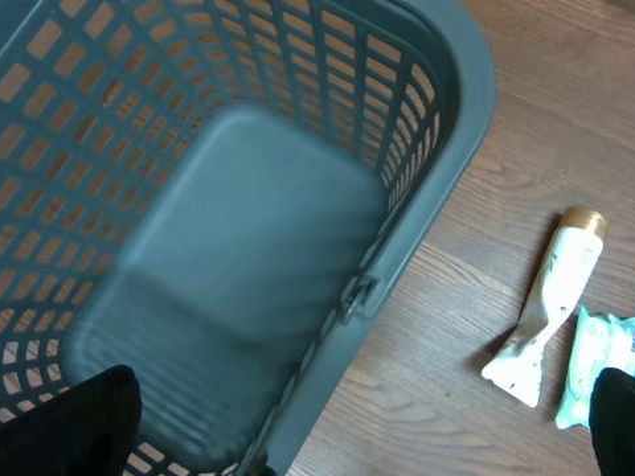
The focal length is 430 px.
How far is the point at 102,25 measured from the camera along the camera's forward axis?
319mm

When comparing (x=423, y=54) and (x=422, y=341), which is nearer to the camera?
(x=423, y=54)

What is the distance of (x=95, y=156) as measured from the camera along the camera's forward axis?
15.28 inches

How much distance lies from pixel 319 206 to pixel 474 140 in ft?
0.977

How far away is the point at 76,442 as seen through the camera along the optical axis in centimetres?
7.7

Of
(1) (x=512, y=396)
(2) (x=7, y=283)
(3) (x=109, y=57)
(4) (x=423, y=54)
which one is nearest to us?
(4) (x=423, y=54)

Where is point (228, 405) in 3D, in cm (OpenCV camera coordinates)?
(-9.2, 17.4, 45.6)

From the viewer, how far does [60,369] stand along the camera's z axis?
1.543 feet

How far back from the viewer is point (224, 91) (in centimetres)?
47.6

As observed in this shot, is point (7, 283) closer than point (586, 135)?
Yes

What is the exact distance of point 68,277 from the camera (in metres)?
0.441

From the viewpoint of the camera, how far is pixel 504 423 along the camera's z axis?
1.446 ft

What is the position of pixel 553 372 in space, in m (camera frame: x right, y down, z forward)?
(0.257, 0.146, 0.442)

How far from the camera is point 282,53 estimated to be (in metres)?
0.347

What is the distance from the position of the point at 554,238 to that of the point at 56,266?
49.8 cm

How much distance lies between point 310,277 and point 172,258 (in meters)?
0.154

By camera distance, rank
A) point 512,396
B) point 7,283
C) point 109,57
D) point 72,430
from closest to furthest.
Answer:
point 72,430 < point 109,57 < point 7,283 < point 512,396

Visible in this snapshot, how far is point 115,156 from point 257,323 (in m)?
0.212

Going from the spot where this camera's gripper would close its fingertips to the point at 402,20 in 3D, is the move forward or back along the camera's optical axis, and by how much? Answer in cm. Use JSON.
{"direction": "forward", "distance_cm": 13.2}

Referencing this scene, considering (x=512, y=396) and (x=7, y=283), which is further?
(x=512, y=396)

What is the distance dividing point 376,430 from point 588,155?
1.300 feet

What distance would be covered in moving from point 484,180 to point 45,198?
431 millimetres

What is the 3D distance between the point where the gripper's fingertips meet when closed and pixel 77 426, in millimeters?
53

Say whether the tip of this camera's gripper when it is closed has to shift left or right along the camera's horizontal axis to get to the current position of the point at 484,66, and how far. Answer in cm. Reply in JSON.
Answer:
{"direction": "right", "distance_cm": 7.1}

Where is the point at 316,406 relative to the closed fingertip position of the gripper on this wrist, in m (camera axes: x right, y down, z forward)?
(-0.009, 0.037, 0.087)

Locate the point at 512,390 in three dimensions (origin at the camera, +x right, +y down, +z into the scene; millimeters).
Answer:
(198, 155, 415)

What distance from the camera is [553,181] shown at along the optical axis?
0.473m
